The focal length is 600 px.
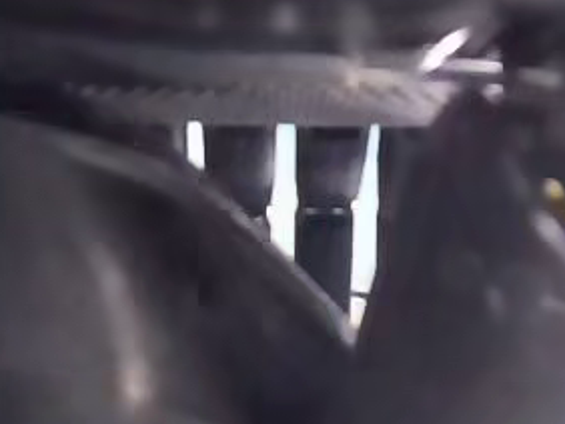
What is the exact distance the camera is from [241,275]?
67 millimetres

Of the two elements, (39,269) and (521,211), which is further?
(39,269)

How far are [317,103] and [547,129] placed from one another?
3.3 cm

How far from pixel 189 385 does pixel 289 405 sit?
12 millimetres

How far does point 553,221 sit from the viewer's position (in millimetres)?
36

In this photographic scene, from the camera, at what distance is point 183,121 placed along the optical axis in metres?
0.07

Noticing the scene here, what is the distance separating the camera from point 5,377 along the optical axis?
6.2 centimetres

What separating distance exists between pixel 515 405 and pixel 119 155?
0.161 feet

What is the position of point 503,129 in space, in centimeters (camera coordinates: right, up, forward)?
(1.5, 0.6, 4.0)

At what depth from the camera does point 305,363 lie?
6.7 centimetres

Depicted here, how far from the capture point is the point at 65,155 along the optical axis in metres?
0.07

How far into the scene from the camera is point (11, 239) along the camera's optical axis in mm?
66

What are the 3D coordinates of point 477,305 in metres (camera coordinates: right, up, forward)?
(0.014, -0.007, 0.042)

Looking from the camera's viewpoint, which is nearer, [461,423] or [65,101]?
[461,423]

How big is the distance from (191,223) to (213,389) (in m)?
0.02

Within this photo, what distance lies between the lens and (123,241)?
0.223ft

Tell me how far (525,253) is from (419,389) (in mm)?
15

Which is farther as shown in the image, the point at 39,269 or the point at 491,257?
the point at 39,269

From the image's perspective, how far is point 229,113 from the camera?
0.07m

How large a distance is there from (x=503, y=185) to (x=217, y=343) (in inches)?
1.61

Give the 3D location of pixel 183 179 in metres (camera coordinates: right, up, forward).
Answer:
(-0.012, 0.004, 0.070)
